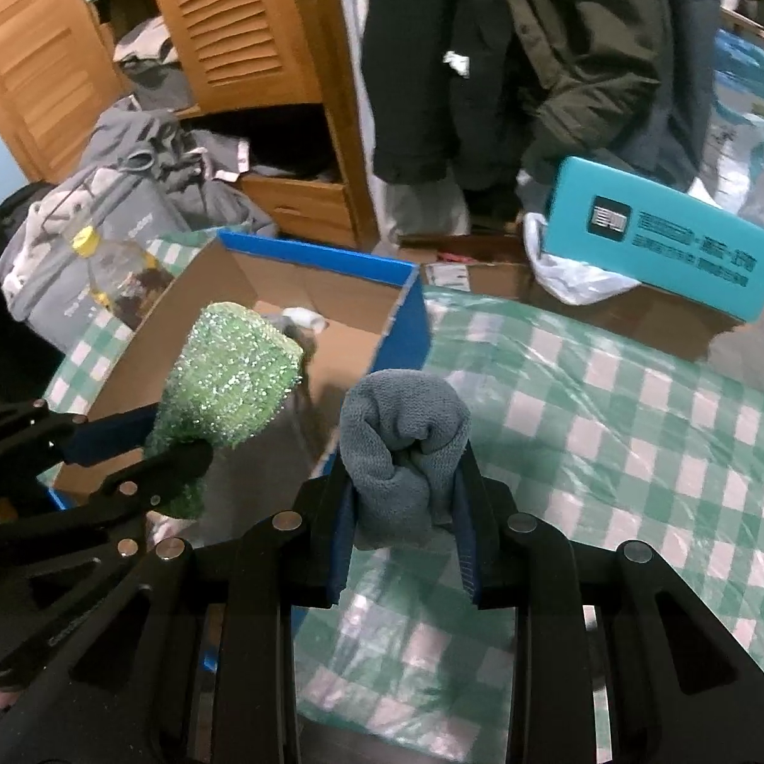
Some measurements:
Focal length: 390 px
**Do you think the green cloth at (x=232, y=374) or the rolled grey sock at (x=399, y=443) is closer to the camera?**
The rolled grey sock

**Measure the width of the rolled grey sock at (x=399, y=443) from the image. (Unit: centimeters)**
3.2 centimeters

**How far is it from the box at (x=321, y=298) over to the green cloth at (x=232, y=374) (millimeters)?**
225 millimeters

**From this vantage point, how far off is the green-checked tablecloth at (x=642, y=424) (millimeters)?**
298 millimeters

